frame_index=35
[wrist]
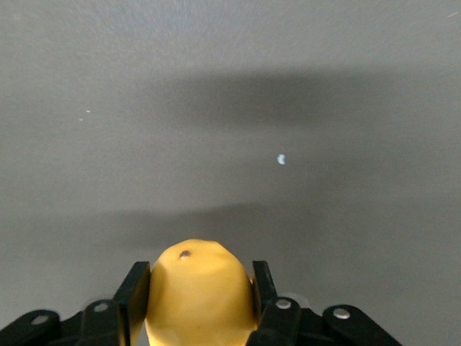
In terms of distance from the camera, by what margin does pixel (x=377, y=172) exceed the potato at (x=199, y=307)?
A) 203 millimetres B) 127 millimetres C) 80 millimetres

C

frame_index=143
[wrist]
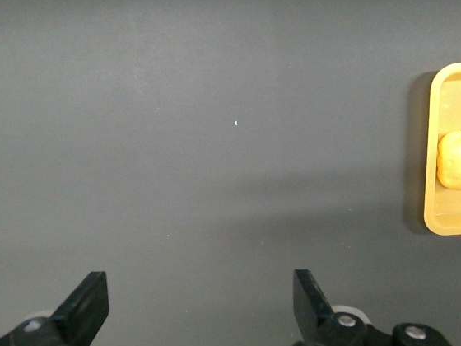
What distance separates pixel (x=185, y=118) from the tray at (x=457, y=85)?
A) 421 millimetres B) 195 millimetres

A

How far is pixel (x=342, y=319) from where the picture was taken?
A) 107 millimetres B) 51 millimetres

A

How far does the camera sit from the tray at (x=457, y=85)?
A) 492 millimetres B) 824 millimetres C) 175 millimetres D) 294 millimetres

A

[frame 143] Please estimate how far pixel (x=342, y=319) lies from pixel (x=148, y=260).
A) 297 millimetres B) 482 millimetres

B

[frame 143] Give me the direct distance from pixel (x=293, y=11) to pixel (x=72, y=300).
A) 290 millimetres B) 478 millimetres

B

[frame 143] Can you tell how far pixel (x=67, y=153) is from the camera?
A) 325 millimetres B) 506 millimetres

B

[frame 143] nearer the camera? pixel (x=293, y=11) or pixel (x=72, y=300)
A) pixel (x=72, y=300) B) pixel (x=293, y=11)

A

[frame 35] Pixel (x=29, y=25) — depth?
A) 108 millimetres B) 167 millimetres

B

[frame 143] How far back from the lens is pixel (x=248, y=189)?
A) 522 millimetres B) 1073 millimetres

A

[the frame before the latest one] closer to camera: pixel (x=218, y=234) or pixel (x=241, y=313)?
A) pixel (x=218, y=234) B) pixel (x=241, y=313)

B

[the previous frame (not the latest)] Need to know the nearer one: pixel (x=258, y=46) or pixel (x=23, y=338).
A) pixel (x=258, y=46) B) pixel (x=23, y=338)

B

